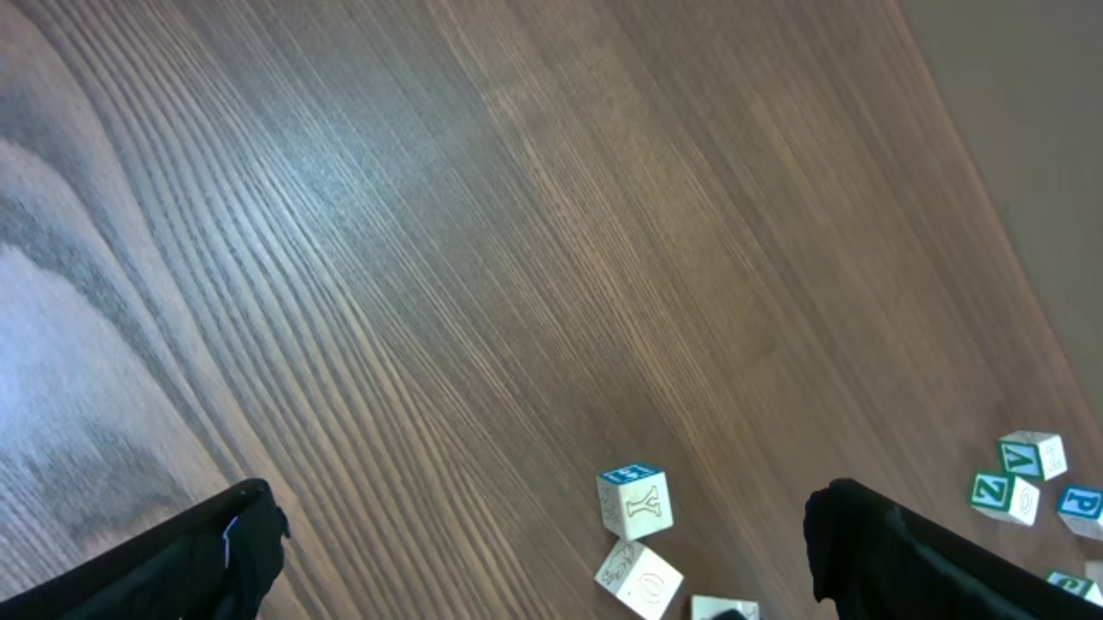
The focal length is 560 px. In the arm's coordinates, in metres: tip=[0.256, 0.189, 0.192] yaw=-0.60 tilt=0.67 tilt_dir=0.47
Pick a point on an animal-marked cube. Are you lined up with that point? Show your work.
Animal-marked cube: pixel (633, 496)
Going straight down, the gripper lands at: (405, 420)
Error right in the image ~ 0.117 m
Error up in the image ~ -0.040 m
Image right, in the arm's axes = (cos(yaw), sin(yaw)) = (cos(-0.60), sin(-0.60)) = (0.825, -0.565)
Image up, in the arm's axes = (-sin(yaw), cos(yaw)) = (0.565, 0.825)
Move = error right * image right + error up * image up = 0.117 * (0.825, -0.565) + (-0.040) * (0.565, 0.825) = (0.074, -0.099) m
Target = tip + move = (0.256, 0.189) + (0.074, -0.099) = (0.330, 0.090) m
Length of the move = sqrt(0.074**2 + (-0.099)**2) = 0.124 m
Lined up (within 0.02 m)? 0.124 >= 0.02, so no
